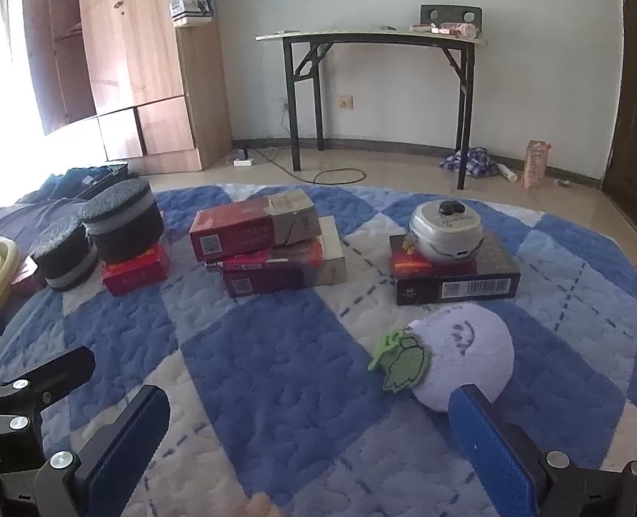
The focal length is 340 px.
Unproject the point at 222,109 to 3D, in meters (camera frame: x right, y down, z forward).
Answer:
(-0.577, -0.919, 1.873)

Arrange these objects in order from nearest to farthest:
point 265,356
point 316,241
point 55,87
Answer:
point 265,356
point 316,241
point 55,87

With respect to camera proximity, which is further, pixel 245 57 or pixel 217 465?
pixel 245 57

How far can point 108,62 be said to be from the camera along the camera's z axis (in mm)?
1418

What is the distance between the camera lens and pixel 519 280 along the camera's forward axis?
0.234 metres

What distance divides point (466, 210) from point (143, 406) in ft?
0.719

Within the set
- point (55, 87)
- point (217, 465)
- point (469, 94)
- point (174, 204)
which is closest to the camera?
point (217, 465)

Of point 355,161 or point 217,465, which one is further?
point 355,161

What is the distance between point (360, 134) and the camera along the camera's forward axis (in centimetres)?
185.9

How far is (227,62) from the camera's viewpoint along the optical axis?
1.748 meters

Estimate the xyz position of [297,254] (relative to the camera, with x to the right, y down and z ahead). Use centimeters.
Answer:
(-1.5, -0.3, 23.9)

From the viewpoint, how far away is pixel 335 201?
336 millimetres

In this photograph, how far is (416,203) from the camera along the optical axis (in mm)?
327

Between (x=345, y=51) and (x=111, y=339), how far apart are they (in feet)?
6.019

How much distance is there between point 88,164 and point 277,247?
232.8 centimetres

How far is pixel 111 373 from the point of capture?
0.198 m

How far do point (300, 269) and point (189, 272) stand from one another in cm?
10.4

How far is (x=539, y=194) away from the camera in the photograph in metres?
1.406

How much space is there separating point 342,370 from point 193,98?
1796 millimetres

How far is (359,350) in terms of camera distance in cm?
21.1

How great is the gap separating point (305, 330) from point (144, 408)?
15.0cm

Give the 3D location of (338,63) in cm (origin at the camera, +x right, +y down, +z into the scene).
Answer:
(11.0, -107.1, 164.1)

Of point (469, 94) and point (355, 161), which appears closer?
point (469, 94)
